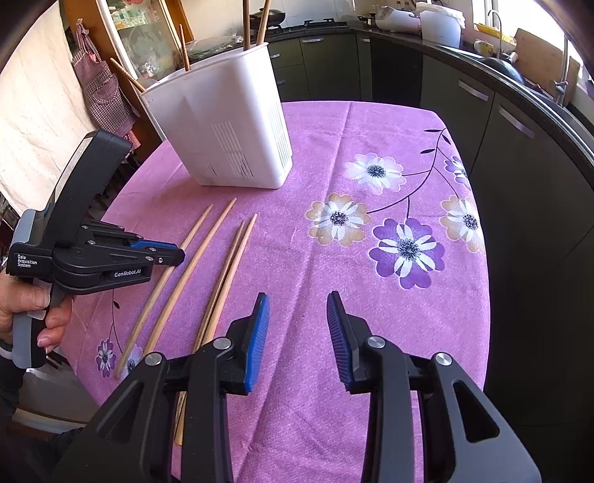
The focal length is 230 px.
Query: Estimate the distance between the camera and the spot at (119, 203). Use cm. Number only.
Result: 34.0
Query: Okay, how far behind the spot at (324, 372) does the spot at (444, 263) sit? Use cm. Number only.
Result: 2.5
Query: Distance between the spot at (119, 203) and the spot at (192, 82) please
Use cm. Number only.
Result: 32.0
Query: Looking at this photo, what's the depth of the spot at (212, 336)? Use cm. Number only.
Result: 17.4
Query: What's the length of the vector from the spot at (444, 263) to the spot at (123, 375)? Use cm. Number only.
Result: 34.1
